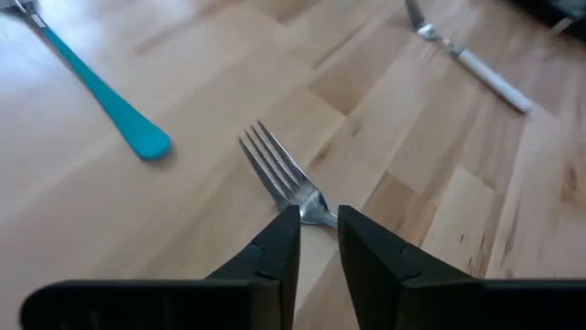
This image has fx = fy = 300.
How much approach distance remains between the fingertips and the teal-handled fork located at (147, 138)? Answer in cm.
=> 6.7
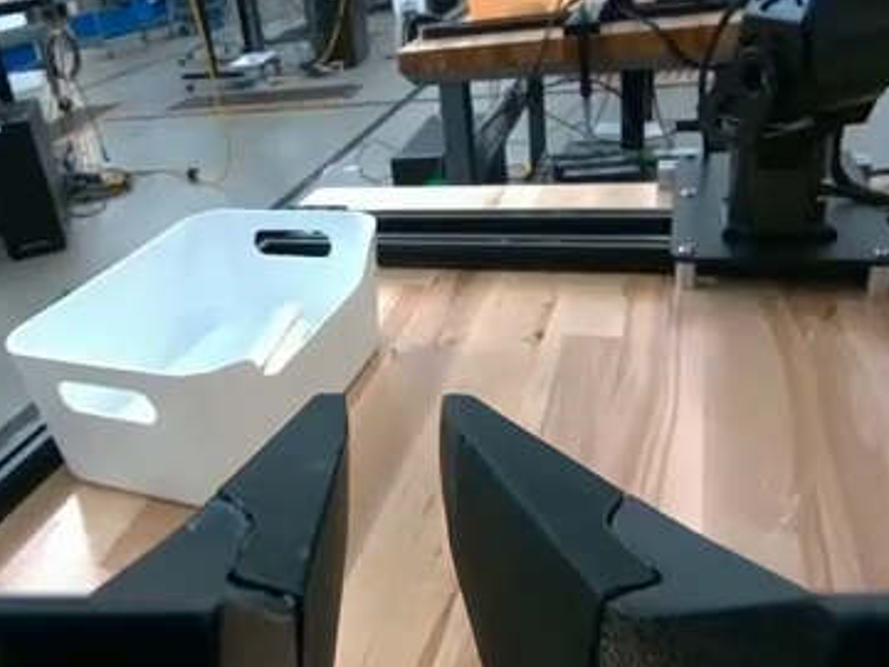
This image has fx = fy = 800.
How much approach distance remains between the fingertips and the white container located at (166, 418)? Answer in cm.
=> 22.4
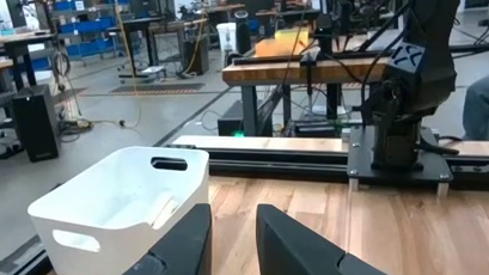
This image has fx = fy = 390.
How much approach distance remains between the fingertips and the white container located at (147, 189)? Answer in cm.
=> 39.5
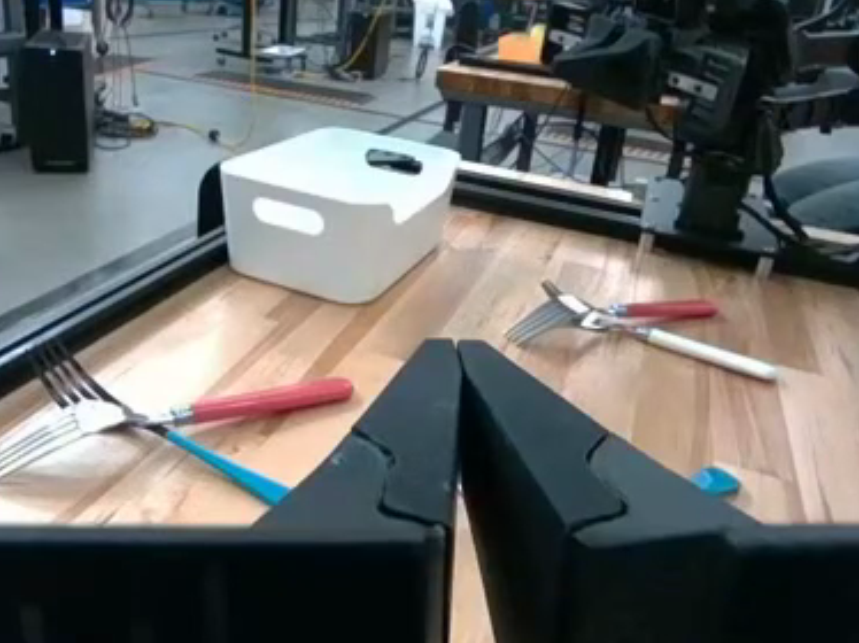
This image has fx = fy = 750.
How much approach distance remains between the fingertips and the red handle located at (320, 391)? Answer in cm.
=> 27.4
